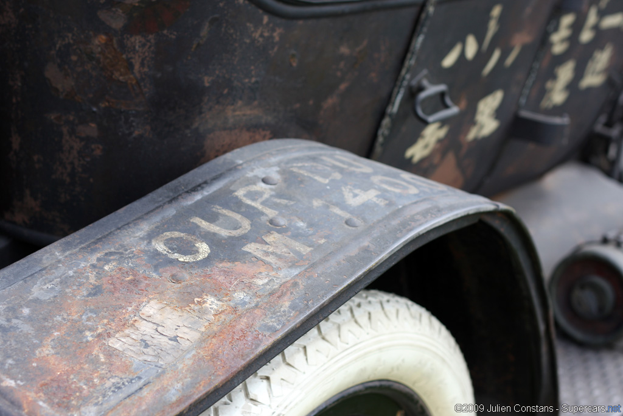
distance between the metal hub at (592, 297) and the metal latch at (431, 91): 62.7cm
farther one between the metal hub at (592, 297) and pixel (352, 320): the metal hub at (592, 297)
the metal latch at (431, 91)/pixel (216, 125) farther from lens: the metal latch at (431, 91)
depth reading for pixel (158, 167): 99.5cm
3D distance between pixel (216, 125) and pixel (369, 231): 24.5cm
viewer distance to pixel (369, 231): 91.0cm
3D distance between pixel (352, 320) and pixel (158, 167): 29.6cm
